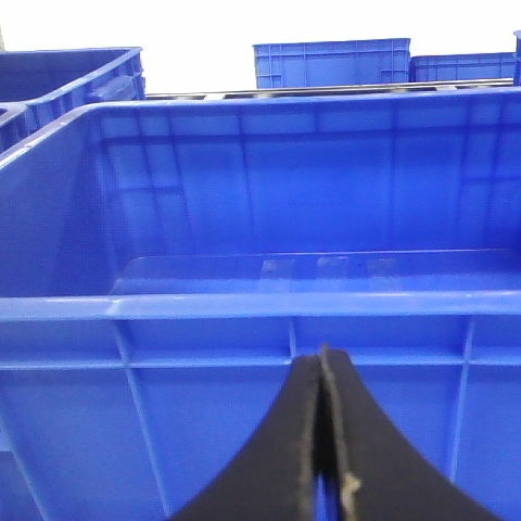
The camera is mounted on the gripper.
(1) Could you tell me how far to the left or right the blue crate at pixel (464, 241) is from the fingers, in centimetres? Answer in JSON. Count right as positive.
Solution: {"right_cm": 14.8}
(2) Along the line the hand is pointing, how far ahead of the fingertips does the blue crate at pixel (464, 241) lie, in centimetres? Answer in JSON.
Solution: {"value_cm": 40.8}
